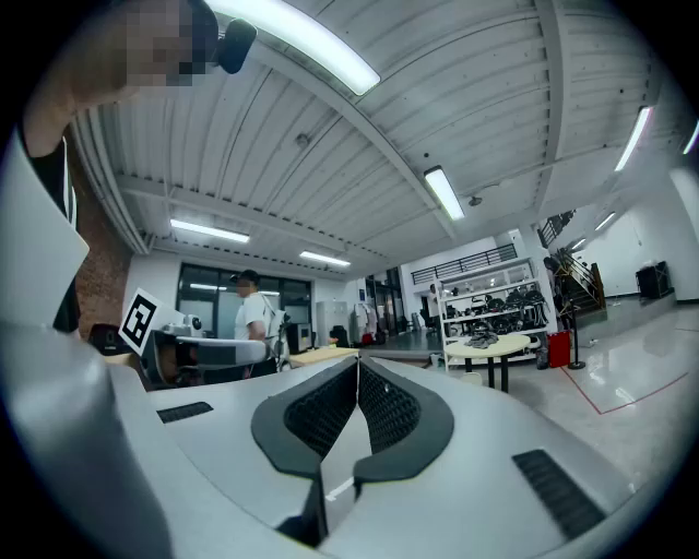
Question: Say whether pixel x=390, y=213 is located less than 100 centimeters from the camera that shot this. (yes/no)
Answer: no

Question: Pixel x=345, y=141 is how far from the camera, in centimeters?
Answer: 134.3

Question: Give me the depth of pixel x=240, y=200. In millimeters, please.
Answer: 1899

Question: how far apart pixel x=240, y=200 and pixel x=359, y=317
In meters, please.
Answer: 4.788

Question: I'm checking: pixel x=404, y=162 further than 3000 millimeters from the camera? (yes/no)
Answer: no

